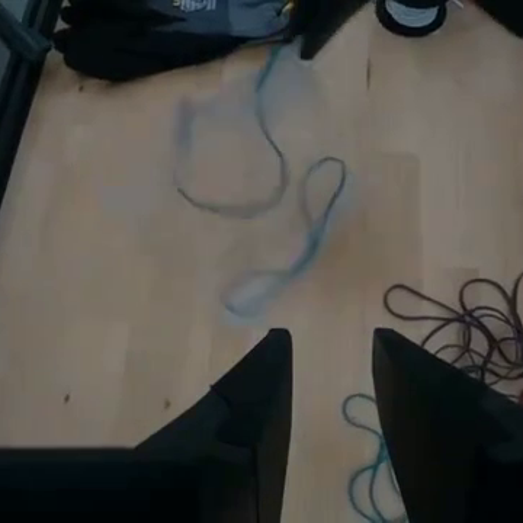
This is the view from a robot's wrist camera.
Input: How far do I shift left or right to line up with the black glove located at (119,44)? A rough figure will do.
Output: Looks like 6 inches left.
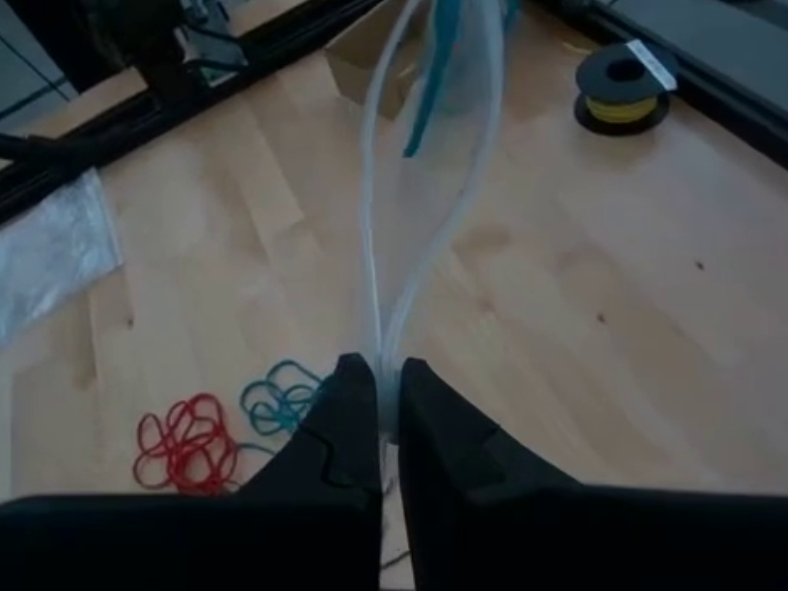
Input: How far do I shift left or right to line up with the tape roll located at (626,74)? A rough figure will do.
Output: Looks like 9 inches right.
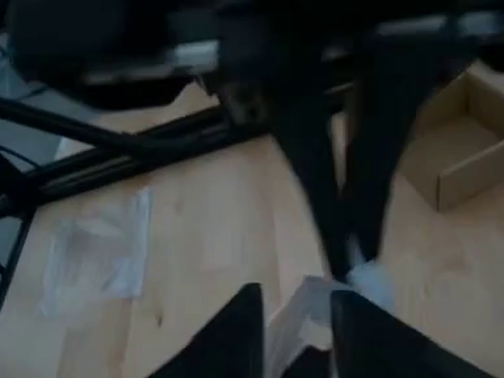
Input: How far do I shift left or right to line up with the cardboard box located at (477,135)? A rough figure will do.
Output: Looks like 9 inches right.
